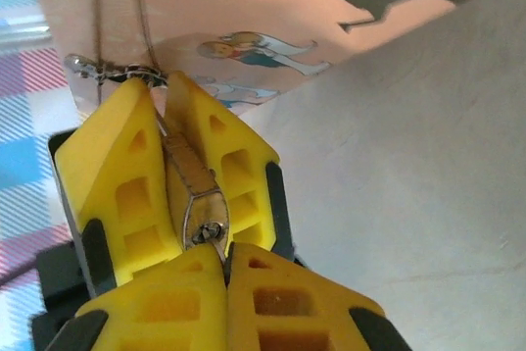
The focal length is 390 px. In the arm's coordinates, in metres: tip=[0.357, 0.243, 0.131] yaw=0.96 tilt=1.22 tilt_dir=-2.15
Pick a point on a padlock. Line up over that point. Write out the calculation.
Padlock: pixel (193, 184)
Spot straight below the gripper: right of the picture
Error right in the picture ~ -0.011 m
Error up in the picture ~ 0.018 m
Picture right, in the arm's axes = (cos(yaw), sin(yaw)) = (cos(0.96), sin(0.96)) = (0.574, 0.819)
Picture up, in the arm's axes = (-sin(yaw), cos(yaw)) = (-0.819, 0.574)
Move = error right * picture right + error up * picture up = -0.011 * (0.574, 0.819) + 0.018 * (-0.819, 0.574) = (-0.021, 0.001) m
Target = tip + move = (0.357, 0.243) + (-0.021, 0.001) = (0.336, 0.244) m
Length of the move = sqrt((-0.021)**2 + 0.001**2) = 0.021 m
Already lined up (within 0.02 m)? 0.021 >= 0.02, so no
